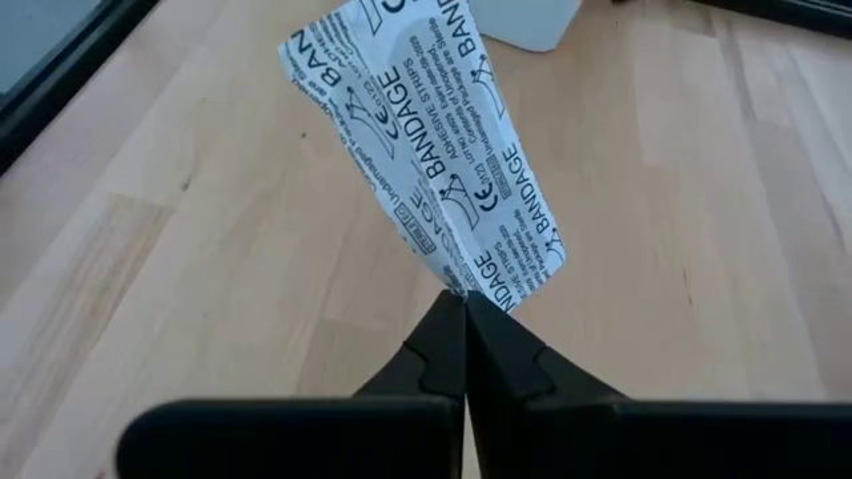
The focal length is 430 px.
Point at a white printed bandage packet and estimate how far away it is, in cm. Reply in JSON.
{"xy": [389, 61], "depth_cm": 9.4}
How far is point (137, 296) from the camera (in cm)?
21.1
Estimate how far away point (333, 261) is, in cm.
23.5
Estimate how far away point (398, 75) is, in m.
0.10
